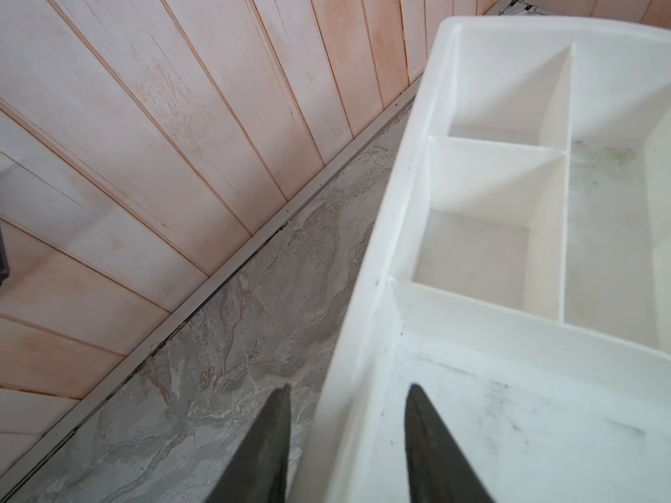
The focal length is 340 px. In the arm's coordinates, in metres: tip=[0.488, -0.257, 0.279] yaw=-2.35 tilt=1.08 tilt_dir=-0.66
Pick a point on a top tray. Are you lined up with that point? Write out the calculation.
Top tray: at (603, 214)
Where the gripper would land if lowered vertically: (347, 400)
Error right in the image ≈ 0.114 m
Error up in the image ≈ 0.078 m
Image right, in the arm's axes = (cos(yaw), sin(yaw)) = (cos(-2.35), sin(-2.35)) = (-0.703, -0.711)
Image up, in the arm's axes = (-sin(yaw), cos(yaw)) = (0.711, -0.703)
Move = error right · image right + error up · image up = 0.114 · (-0.703, -0.711) + 0.078 · (0.711, -0.703) = (-0.025, -0.136) m
New position = tip + move = (0.488, -0.257) + (-0.025, -0.136) = (0.463, -0.393) m
Length of the move = √((-0.025)² + (-0.136)²) = 0.138 m
Lined up (within 0.02 m)? 0.138 ≥ 0.02, so no
